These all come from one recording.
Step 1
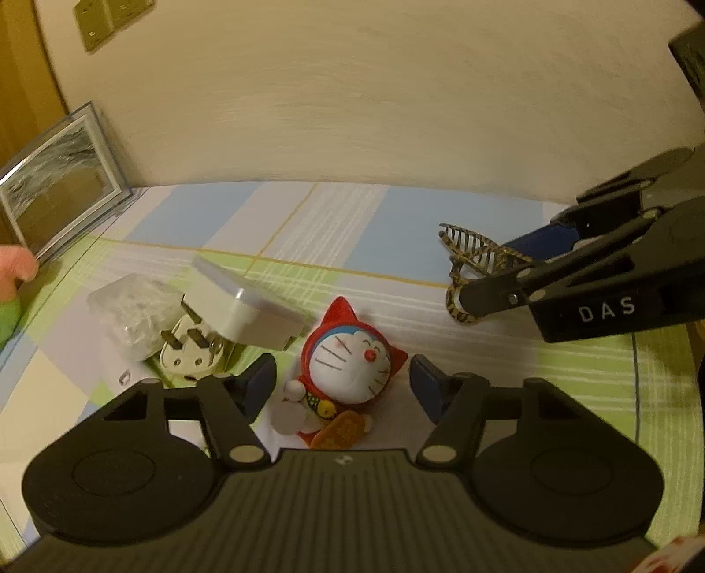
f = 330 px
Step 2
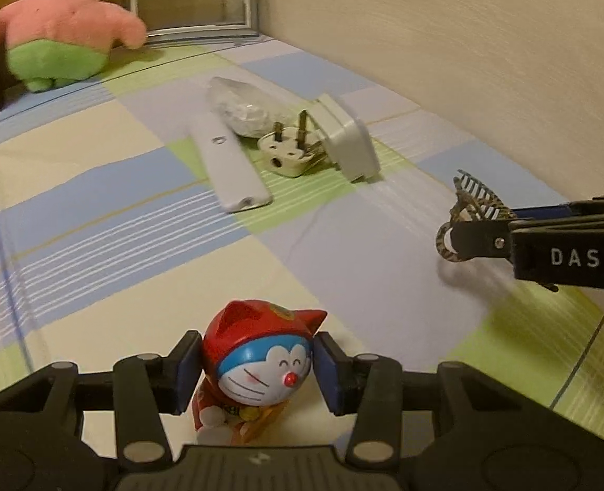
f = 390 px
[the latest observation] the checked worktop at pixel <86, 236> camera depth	25.7 cm
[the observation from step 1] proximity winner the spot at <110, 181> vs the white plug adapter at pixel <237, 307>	the white plug adapter at pixel <237, 307>
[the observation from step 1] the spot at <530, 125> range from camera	21.8 cm
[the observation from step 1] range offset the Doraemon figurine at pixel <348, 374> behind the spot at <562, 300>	5.7 cm
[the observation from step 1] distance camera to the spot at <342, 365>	13.8 cm
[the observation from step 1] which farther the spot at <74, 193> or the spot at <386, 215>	the spot at <74, 193>
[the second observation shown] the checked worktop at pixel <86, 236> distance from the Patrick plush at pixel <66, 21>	32.7 cm
